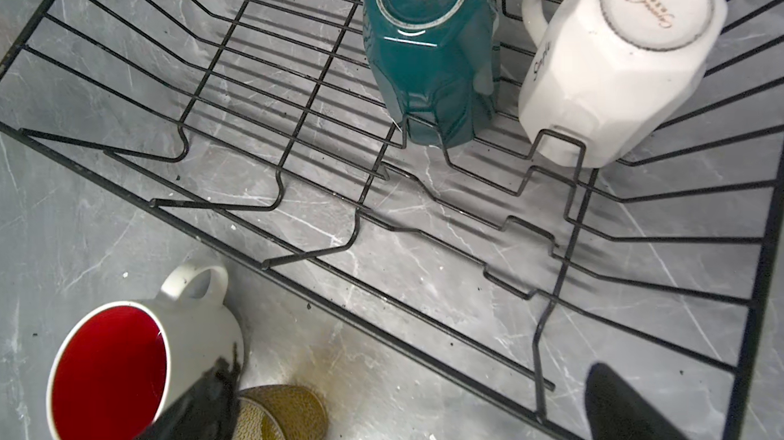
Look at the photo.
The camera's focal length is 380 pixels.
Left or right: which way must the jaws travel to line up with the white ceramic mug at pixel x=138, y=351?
left
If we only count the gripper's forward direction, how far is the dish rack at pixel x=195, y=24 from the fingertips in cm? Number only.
35.7
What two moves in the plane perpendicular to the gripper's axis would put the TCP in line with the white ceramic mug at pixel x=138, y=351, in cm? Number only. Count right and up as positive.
-19.5, -15.1
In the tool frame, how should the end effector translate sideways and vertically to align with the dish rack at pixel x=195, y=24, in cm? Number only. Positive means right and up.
-21.7, 3.4
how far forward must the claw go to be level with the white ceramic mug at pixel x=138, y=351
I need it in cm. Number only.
13.1
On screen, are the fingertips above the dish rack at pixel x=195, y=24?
no
